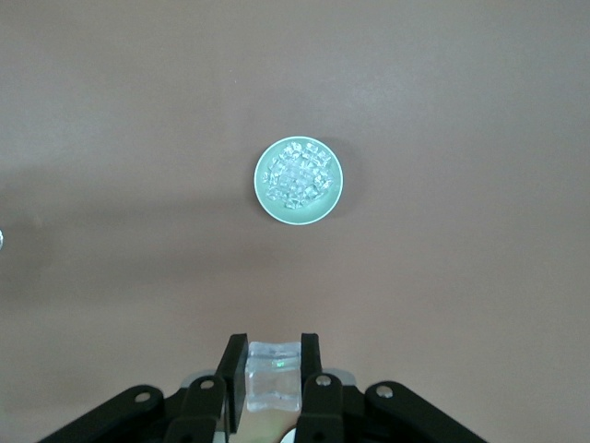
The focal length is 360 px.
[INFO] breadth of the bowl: 5.3 inches.
